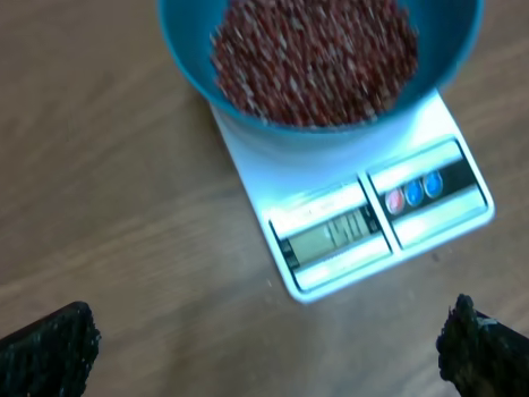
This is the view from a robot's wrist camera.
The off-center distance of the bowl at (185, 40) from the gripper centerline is 5.2 cm left.
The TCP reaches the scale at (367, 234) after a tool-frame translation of 6.1 cm right, 6.1 cm down and 14.0 cm forward.
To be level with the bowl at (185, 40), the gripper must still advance 15.7 cm.
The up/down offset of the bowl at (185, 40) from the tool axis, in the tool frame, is 5.9 cm up.
